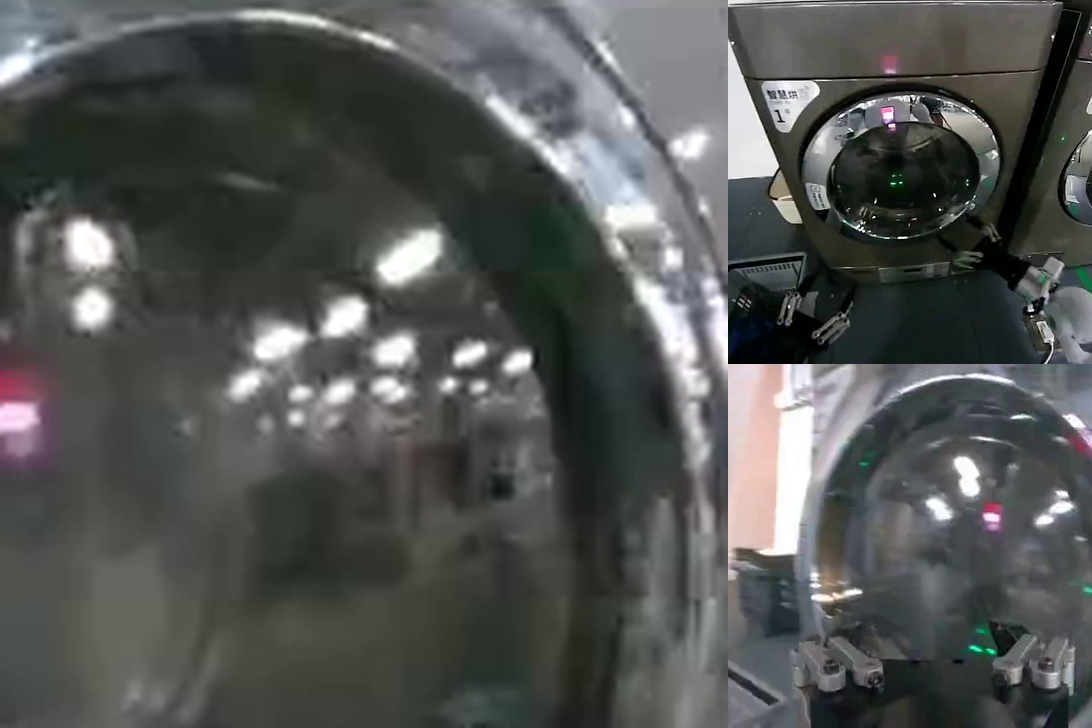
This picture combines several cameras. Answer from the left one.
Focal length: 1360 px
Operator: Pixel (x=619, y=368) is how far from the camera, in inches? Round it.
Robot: It's about 24 inches away.
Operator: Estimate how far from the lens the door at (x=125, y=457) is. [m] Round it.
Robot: 0.54 meters from the camera.
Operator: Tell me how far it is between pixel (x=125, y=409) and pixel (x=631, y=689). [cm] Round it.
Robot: Just about 26 centimeters.
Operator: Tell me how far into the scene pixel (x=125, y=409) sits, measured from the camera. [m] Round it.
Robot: Roughly 0.54 meters from the viewpoint.
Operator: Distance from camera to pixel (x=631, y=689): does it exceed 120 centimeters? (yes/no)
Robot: no
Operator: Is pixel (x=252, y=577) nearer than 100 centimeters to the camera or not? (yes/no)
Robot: yes
